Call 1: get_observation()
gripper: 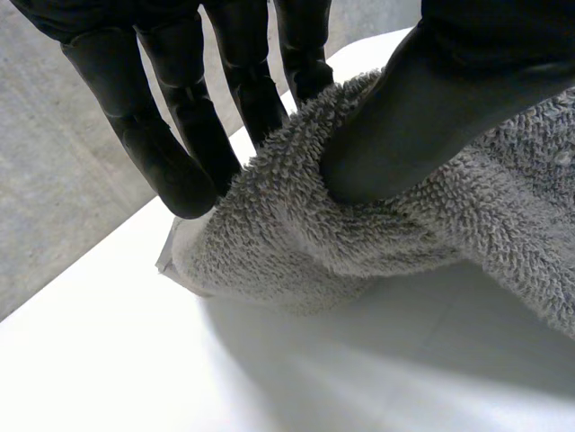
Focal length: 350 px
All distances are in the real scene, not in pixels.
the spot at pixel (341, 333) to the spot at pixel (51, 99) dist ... 530 mm
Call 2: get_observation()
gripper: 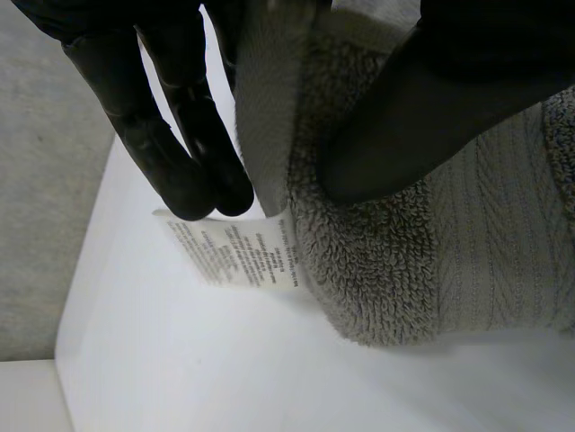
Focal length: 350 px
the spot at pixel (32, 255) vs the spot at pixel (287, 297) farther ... the spot at pixel (32, 255)
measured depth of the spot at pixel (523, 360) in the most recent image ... 125 mm
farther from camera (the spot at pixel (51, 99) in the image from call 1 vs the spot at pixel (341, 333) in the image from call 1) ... the spot at pixel (51, 99) in the image from call 1
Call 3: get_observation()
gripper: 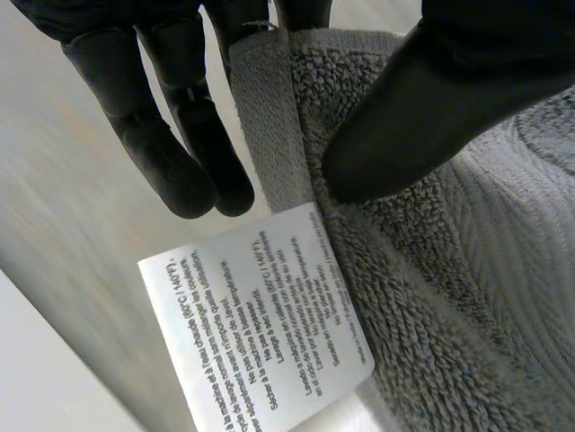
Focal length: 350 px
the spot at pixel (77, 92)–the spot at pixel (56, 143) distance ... 79 mm
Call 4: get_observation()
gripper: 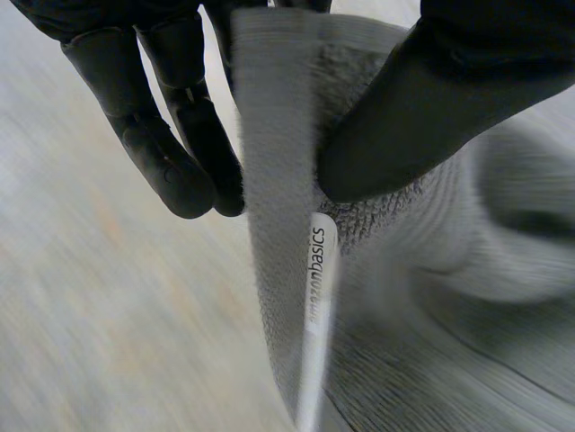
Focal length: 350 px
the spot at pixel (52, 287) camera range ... 463 mm
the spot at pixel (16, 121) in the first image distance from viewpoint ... 491 mm
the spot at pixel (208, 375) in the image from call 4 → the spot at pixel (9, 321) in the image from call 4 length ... 265 mm
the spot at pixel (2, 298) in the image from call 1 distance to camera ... 516 mm
